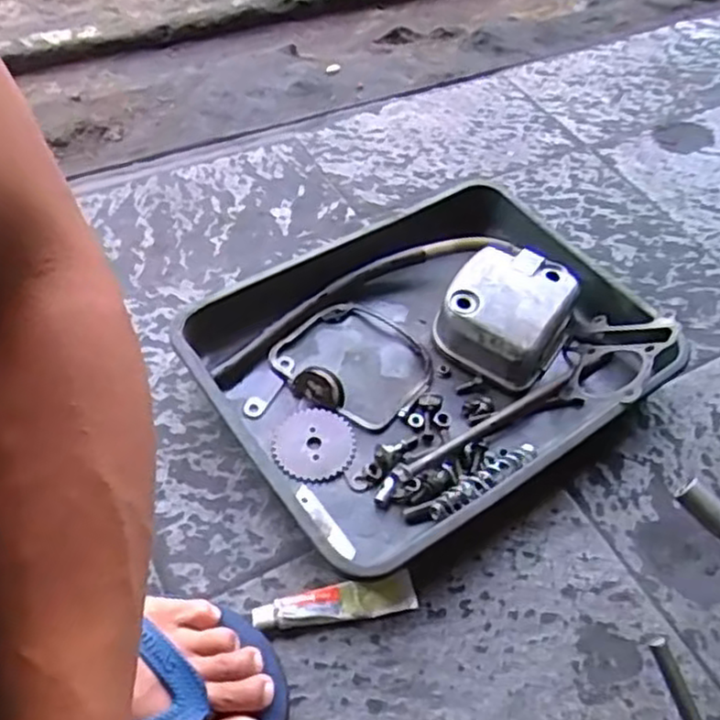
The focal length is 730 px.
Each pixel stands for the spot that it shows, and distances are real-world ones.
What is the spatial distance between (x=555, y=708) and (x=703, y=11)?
39.88 inches

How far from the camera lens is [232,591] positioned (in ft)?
1.658

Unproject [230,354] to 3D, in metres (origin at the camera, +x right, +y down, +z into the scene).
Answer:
(-0.110, -0.004, 0.618)

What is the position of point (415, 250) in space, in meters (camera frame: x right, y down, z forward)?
(0.051, -0.100, 0.669)

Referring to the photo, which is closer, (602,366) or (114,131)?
(602,366)

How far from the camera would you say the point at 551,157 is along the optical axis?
2.693 ft

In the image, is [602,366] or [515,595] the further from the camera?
[602,366]

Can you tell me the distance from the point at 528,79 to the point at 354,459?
23.91 inches

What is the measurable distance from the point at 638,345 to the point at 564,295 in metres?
0.073

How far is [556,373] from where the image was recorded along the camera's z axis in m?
0.639

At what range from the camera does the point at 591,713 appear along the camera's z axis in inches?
18.43

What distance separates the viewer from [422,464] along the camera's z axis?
1.800ft

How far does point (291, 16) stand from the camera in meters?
1.093

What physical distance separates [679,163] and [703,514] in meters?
0.501

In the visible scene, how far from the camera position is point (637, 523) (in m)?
0.552

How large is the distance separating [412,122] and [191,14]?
1.398 ft

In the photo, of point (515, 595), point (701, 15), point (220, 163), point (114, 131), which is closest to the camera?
point (515, 595)

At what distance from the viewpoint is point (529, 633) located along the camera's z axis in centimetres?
49.7

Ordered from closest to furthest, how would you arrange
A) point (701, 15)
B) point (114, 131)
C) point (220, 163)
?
1. point (220, 163)
2. point (114, 131)
3. point (701, 15)

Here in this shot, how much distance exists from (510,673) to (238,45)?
0.891 metres

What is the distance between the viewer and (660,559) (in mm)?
537

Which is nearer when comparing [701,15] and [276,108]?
[276,108]

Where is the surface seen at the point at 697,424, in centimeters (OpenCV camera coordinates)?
(28.0, 5.4, 60.5)
